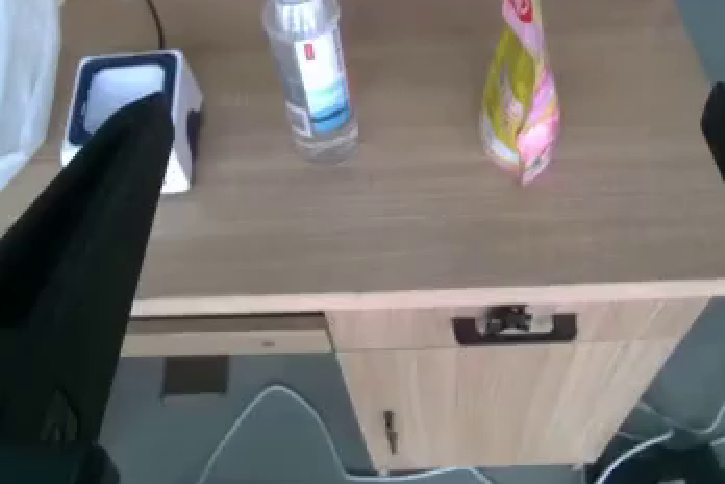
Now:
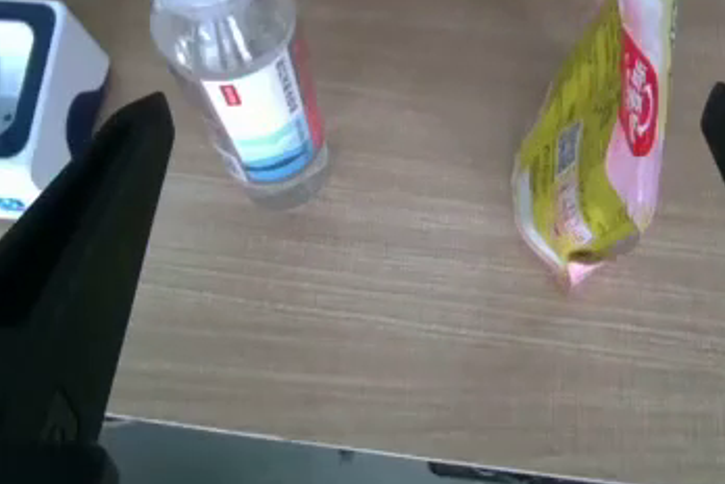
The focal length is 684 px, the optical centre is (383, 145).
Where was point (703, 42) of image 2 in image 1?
[593, 37]
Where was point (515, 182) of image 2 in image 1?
[480, 125]
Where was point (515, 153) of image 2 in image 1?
[478, 110]
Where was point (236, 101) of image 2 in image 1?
[311, 56]
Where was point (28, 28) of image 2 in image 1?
[159, 67]
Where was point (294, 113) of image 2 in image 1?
[341, 73]
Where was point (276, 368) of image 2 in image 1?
[343, 255]
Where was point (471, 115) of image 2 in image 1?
[445, 98]
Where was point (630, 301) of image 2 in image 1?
[566, 185]
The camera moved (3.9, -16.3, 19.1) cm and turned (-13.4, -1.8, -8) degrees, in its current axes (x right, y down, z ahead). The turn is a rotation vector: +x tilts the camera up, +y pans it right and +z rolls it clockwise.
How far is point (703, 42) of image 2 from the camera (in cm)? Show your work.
Match in image 1: (593, 37)
Lens distortion: small
Corrected for the turn = (593, 37) rotated by (13.4, 1.8, 8) degrees = (657, -103)
Disparity in y = -103 − 42 = -145 px
Pixels from centre = -103 − 145 = -248 px
Depth = (focal length × move down − pixels from centre × move ahead) ÷ disparity = (684 × (-16.3) − (-248) × 19.1) ÷ (-145) = (-11149.2 − (-4736.8)) ÷ (-145) = -6412.4 ÷ (-145) = 44.2 cm
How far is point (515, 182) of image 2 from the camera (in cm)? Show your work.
Match in image 1: (480, 125)
Lens distortion: small
Corrected for the turn = (480, 125) rotated by (13.4, 1.8, 8) degrees = (519, -23)
Disparity in y = -23 − 182 = -205 px
Pixels from centre = -23 − 145 = -168 px
Depth = (focal length × move down − pixels from centre × move ahead) ÷ disparity = (684 × (-16.3) − (-168) × 19.1) ÷ (-205) = (-11149.2 − (-3208.8)) ÷ (-205) = -7940.4 ÷ (-205) = 38.7 cm
